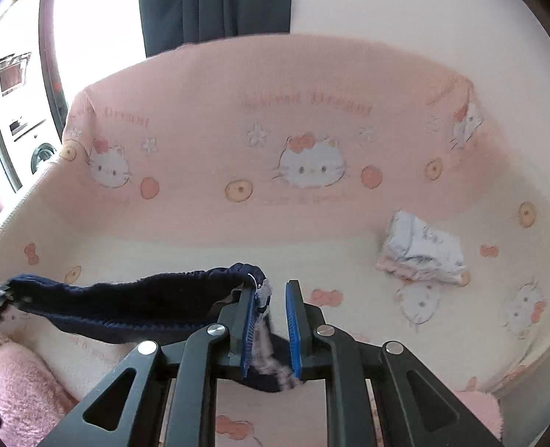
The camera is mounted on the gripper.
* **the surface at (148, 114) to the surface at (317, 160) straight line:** 48 cm
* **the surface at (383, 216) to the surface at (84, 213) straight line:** 83 cm
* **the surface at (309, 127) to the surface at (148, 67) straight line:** 49 cm
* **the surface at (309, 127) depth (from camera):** 56 cm
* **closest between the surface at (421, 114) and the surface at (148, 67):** the surface at (148, 67)
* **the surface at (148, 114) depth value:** 50 cm
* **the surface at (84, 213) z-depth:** 49 cm
